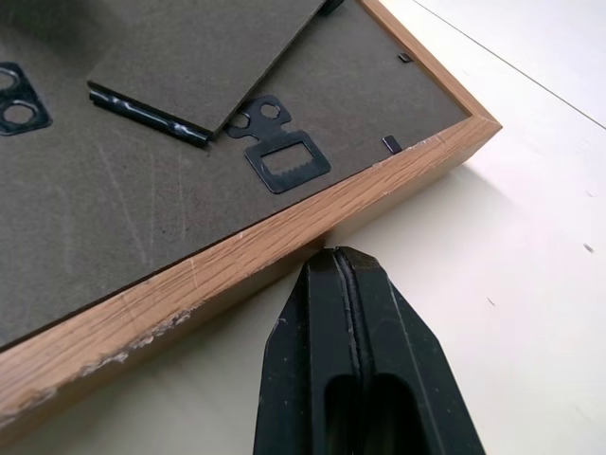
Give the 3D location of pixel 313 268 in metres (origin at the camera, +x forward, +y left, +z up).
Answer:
(0.078, -0.003, -0.009)

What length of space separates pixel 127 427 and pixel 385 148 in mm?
99

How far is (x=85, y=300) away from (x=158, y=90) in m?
0.056

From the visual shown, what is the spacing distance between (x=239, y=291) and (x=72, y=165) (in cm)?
4.7

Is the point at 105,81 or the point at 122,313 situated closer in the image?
the point at 122,313

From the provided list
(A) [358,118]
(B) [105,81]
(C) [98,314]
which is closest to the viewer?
(C) [98,314]

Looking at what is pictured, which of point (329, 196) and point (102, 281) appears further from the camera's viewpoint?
point (329, 196)

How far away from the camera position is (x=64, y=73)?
96mm

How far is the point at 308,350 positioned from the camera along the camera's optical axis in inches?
2.42

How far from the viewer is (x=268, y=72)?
120mm

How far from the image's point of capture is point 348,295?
0.234 feet

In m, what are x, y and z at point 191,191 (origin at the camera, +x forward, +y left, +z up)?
(0.087, 0.025, 0.008)

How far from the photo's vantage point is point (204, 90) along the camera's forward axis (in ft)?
0.329

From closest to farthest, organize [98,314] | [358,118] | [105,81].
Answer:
[98,314], [105,81], [358,118]

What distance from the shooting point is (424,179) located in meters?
0.121

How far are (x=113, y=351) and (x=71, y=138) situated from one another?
0.053 m

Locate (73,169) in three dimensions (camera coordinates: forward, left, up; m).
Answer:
(0.083, 0.051, 0.013)

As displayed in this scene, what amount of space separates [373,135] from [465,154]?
3.6cm

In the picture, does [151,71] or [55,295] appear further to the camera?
[151,71]

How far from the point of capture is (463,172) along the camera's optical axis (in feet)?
0.498

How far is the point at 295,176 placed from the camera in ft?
0.320

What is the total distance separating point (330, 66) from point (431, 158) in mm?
50

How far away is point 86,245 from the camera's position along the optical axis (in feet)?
0.245
